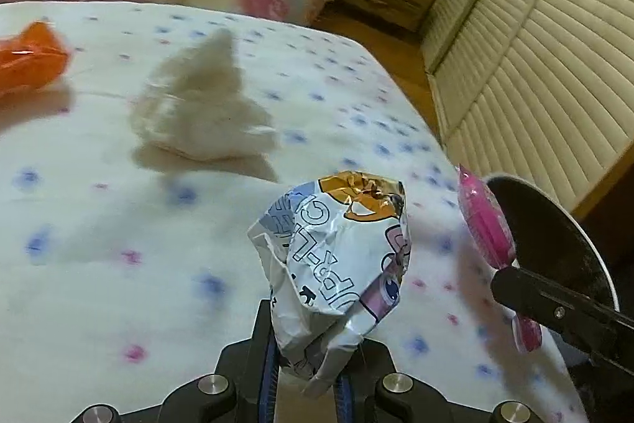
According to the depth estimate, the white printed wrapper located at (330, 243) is 9.3 centimeters from the camera.
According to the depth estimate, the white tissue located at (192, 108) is 17.5 centimeters from the camera.
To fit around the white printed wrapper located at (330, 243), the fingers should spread 3.6 centimeters.
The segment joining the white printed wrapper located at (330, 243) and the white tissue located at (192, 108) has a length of 11.7 centimeters.
